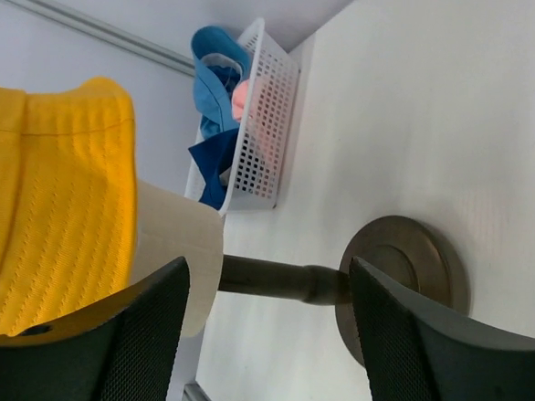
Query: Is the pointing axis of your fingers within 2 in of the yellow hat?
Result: No.
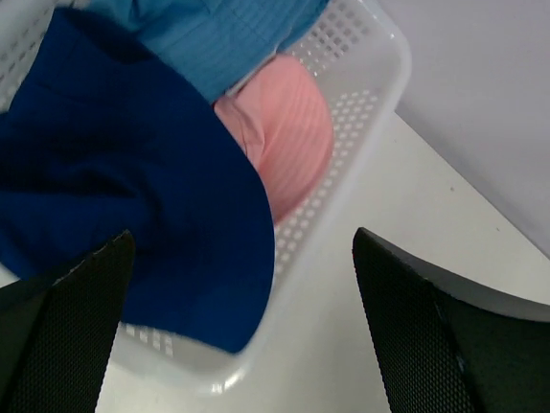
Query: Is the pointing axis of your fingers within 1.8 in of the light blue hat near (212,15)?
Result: Yes.
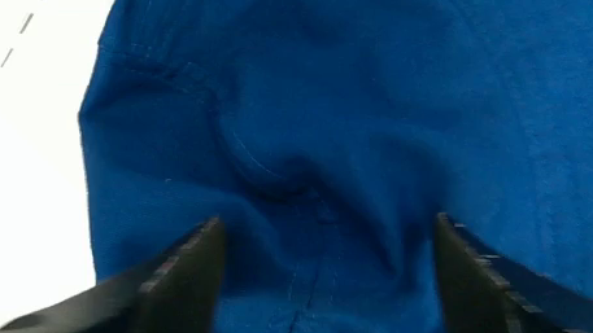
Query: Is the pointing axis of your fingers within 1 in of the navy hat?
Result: No.
